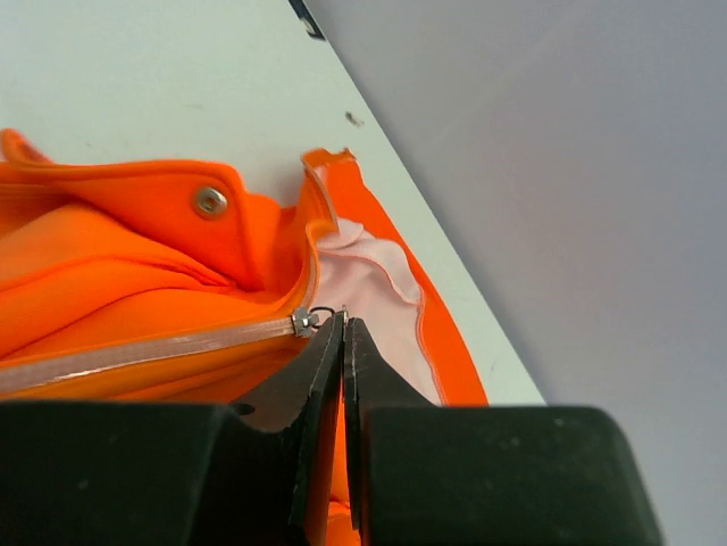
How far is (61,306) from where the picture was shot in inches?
8.29

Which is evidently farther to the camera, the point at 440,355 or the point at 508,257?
the point at 508,257

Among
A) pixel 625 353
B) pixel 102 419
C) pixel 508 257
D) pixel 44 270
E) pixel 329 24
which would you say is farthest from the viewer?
pixel 329 24

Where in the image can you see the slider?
(303, 324)

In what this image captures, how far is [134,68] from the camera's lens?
423 millimetres

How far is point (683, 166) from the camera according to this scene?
430mm

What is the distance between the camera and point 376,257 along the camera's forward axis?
432 mm

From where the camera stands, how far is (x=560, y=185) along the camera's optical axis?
1.681 ft

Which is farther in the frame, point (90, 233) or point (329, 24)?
point (329, 24)

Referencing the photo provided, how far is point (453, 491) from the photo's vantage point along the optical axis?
3.1cm

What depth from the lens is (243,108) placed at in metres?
0.489

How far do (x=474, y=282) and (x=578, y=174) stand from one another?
18.9 centimetres

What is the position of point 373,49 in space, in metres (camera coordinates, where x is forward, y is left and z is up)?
(0.638, -0.013, 0.332)

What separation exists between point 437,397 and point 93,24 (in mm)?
494

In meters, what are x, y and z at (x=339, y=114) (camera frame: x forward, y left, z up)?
(0.603, 0.034, 0.225)

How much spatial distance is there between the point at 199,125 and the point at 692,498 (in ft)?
2.188

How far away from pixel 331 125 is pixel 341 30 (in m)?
0.199

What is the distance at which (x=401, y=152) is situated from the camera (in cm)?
65.0
